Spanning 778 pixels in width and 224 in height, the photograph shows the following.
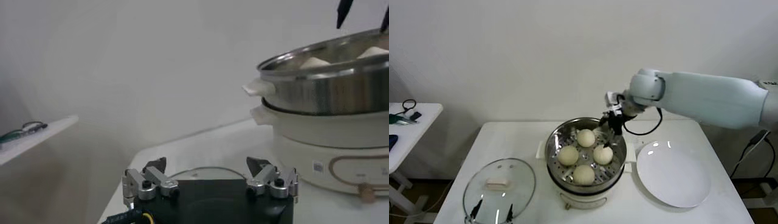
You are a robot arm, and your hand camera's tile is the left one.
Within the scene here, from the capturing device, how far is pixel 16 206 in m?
0.82

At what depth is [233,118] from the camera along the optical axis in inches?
29.58

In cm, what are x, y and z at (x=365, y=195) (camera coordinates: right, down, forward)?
(24.9, 12.1, 29.3)

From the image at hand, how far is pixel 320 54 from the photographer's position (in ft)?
1.57

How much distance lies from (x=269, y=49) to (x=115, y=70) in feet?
1.75

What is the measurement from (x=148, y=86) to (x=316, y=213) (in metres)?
0.59

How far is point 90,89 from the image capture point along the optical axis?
2.289ft

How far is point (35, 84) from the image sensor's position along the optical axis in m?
0.68

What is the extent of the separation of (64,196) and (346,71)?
39.84 inches

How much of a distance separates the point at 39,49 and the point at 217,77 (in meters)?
0.60

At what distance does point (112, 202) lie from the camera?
0.51 m

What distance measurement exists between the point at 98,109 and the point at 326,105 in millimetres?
697

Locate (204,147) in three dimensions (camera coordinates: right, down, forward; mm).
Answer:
(26, 107, 635)

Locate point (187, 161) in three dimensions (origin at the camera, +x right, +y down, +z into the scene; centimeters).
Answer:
(-2.6, 13.8, 58.7)

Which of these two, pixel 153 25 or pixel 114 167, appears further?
pixel 114 167

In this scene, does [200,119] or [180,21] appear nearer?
[180,21]

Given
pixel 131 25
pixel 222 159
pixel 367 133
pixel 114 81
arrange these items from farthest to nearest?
pixel 114 81 > pixel 131 25 > pixel 222 159 > pixel 367 133

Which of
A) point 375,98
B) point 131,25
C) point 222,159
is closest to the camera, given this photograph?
point 375,98

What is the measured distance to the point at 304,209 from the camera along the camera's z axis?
0.32 metres

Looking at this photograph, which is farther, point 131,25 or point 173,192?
point 131,25

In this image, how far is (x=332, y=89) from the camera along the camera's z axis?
0.27 m

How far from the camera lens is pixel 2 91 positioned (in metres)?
0.69

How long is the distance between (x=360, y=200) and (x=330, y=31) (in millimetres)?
588
